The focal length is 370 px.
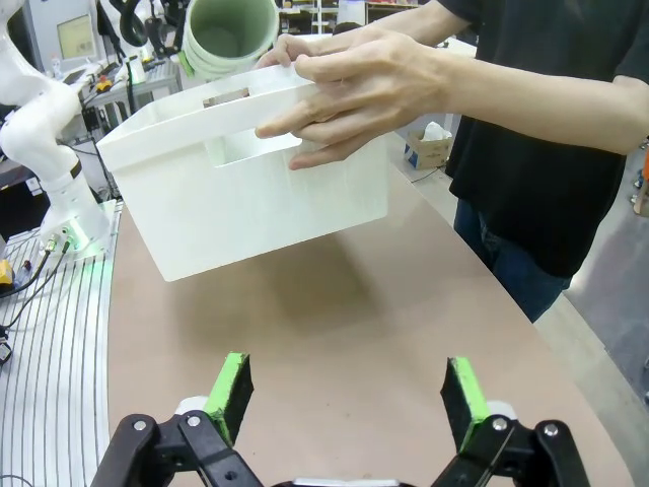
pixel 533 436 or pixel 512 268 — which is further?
pixel 512 268

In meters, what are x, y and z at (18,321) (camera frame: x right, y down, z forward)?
(-0.743, 0.158, 0.647)

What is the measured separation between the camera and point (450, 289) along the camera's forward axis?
52.8cm

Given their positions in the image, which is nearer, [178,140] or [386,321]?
[178,140]

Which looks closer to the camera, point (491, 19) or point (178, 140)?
point (178, 140)

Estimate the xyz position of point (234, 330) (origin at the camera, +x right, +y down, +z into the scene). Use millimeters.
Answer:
(-123, 102, 485)

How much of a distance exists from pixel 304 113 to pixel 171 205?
0.15m

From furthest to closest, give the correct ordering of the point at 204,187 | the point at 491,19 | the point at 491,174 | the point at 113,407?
1. the point at 491,174
2. the point at 491,19
3. the point at 113,407
4. the point at 204,187

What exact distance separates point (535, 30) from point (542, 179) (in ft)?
0.77

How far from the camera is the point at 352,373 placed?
0.43 m

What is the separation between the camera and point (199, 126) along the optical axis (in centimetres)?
28.2

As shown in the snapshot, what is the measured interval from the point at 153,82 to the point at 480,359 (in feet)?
7.99

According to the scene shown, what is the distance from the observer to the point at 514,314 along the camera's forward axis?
48.8 centimetres

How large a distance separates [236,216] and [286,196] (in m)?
0.05

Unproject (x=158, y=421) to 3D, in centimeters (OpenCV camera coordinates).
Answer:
(-20.3, 20.4, 38.3)

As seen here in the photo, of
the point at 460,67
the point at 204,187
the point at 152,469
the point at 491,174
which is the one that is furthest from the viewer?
the point at 491,174

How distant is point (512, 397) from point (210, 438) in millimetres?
435

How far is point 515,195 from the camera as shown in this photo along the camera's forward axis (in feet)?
1.82

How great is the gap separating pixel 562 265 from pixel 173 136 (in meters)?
0.65

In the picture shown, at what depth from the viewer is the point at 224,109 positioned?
0.915 feet

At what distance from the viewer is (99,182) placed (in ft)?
7.51

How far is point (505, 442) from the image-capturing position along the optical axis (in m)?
0.08

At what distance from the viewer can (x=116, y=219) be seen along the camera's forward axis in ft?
2.94
